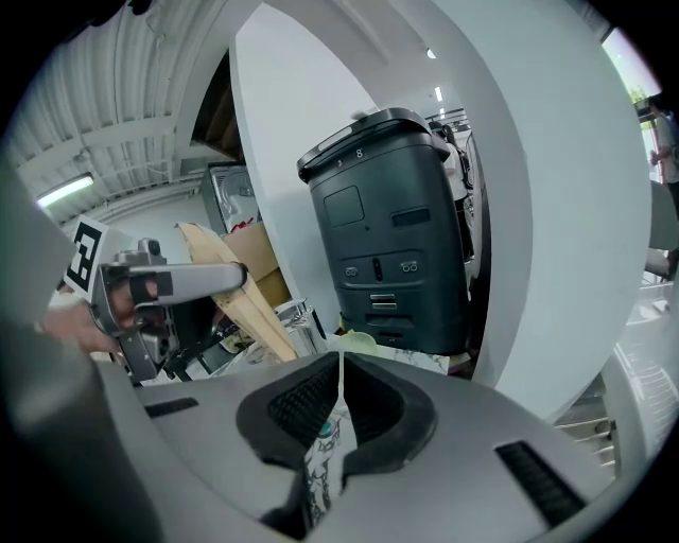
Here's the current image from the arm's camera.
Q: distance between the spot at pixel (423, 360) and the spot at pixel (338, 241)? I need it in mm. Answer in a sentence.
The vector from the spot at pixel (423, 360) to the spot at pixel (338, 241) has a length of 501 mm.
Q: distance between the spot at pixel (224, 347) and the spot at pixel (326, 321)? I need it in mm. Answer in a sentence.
The vector from the spot at pixel (224, 347) to the spot at pixel (326, 321) has a length of 920 mm.
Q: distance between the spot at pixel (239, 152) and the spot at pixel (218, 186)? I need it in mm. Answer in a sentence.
The vector from the spot at pixel (239, 152) to the spot at pixel (218, 186) has a length of 994 mm.
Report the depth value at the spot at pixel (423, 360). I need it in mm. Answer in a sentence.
The photo places the spot at pixel (423, 360) at a depth of 223 mm.
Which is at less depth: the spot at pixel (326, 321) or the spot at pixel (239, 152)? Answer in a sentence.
Between the spot at pixel (326, 321) and the spot at pixel (239, 152), the lens is nearest to the spot at pixel (326, 321).
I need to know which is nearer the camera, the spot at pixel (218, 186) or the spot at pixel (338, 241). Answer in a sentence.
Comparing how far the spot at pixel (218, 186) and the spot at pixel (338, 241) are from the camera, the nearer is the spot at pixel (338, 241).
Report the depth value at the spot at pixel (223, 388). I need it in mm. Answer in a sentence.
The camera depth at the spot at pixel (223, 388) is 37 mm.
